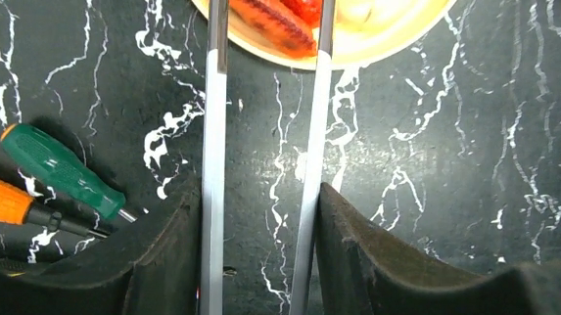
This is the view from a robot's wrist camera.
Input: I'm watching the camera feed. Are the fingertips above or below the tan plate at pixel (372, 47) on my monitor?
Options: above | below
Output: below
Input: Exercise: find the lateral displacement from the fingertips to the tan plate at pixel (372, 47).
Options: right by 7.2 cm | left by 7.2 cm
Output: right by 7.2 cm
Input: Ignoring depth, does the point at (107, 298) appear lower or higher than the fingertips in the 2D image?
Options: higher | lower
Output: lower
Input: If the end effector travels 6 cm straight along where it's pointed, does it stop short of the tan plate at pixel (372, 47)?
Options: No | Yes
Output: Yes
